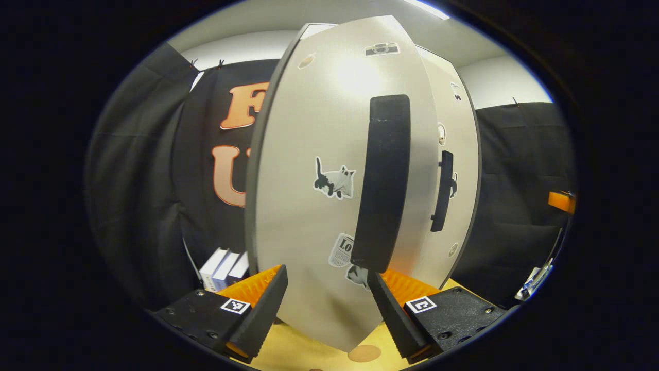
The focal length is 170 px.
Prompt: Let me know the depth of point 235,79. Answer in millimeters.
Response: 620 mm

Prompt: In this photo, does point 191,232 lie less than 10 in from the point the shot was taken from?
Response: no

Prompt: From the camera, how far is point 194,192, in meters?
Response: 0.625 m

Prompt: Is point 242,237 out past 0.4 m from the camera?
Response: yes

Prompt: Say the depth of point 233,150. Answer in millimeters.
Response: 658 mm

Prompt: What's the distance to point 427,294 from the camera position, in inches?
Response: 2.9 in

